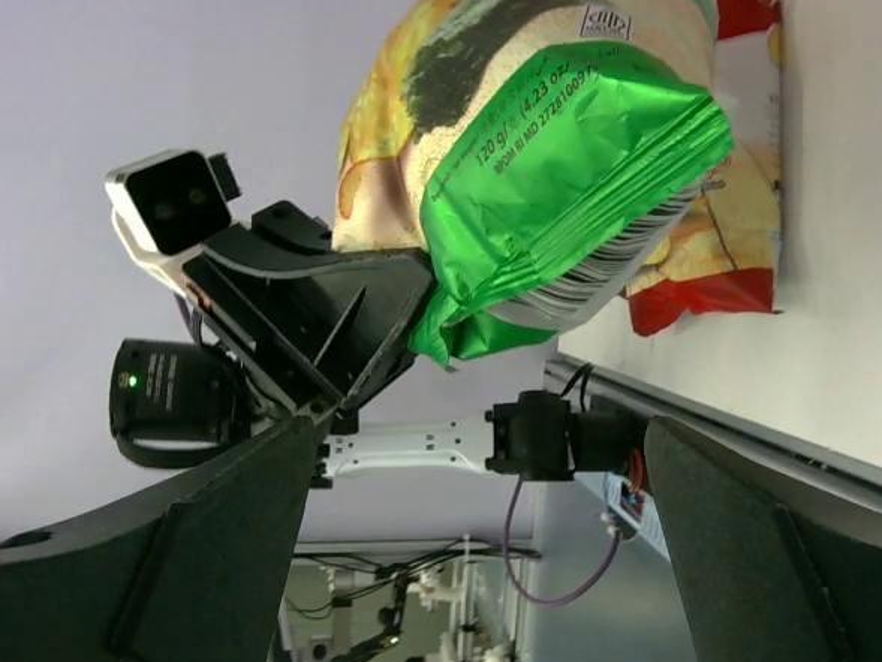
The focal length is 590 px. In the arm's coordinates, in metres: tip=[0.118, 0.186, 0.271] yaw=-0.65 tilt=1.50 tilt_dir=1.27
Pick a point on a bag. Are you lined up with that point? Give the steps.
Bag: pixel (533, 131)
Spot straight below the gripper: right of the image
Gap right in the image: about 0.044 m (as if seen from straight overhead; perspective puts the point's pixel left of the landing spot)
Gap up in the image: about 0.057 m
Image right, in the arm's axes = (cos(yaw), sin(yaw)) = (cos(-0.65), sin(-0.65)) = (0.796, -0.605)
Image up, in the arm's axes = (-sin(yaw), cos(yaw)) = (0.605, 0.796)
Move = gap right * image right + gap up * image up = 0.044 * (0.796, -0.605) + 0.057 * (0.605, 0.796) = (0.070, 0.019) m
Target = tip + move = (0.118, 0.186) + (0.070, 0.019) = (0.188, 0.205) m
Length of the move = sqrt(0.070^2 + 0.019^2) = 0.073 m
Lined up (within 0.02 m)? 0.073 >= 0.02, so no
